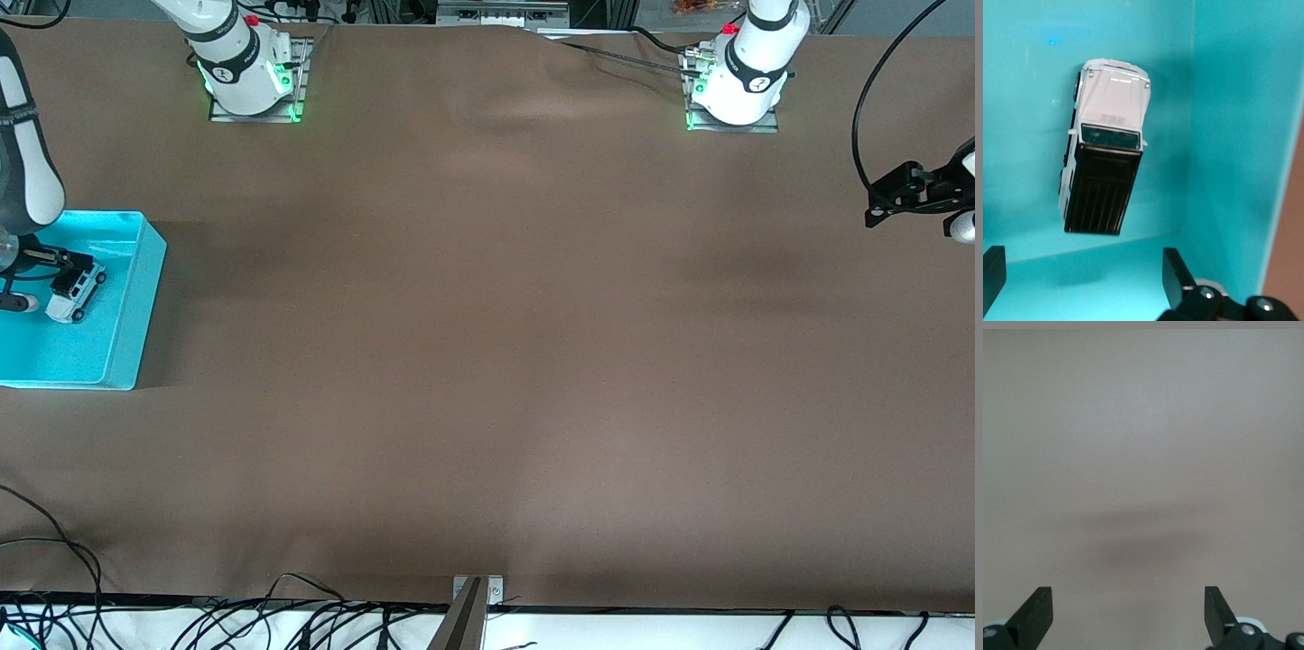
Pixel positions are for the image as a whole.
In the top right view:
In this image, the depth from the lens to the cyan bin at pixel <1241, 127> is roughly 6.5 inches.
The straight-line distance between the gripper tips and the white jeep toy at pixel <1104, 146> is 2.6 inches.
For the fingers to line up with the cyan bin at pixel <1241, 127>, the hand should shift 3.8 inches right.
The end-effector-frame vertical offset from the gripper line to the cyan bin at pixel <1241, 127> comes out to 3.0 inches up.
